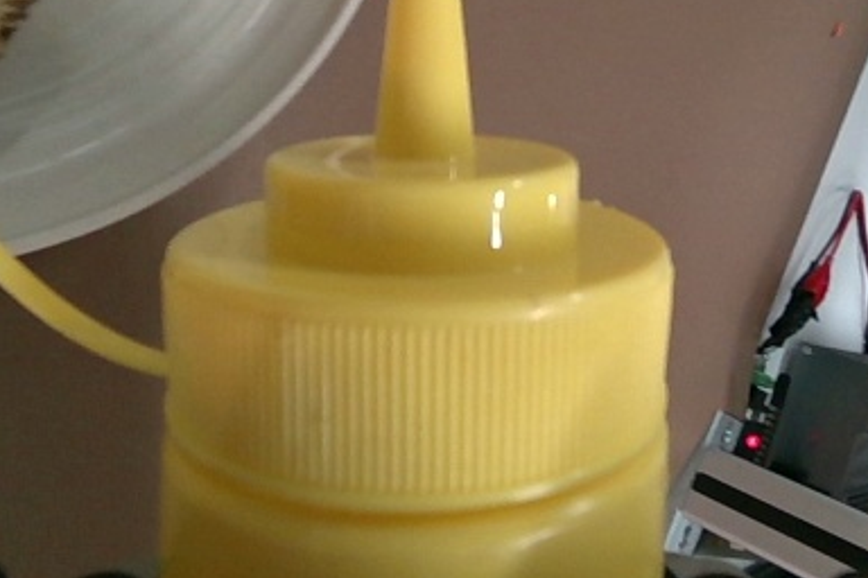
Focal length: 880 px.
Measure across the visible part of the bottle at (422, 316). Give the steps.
True size ~ 5.3 cm
Endpoints: (163, 312), (669, 320)
Size in pixels = sqrt((669 - 163)**2 + (320 - 312)**2) = 506 px
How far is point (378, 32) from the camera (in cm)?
23.8
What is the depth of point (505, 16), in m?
0.28
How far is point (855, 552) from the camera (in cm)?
39.9
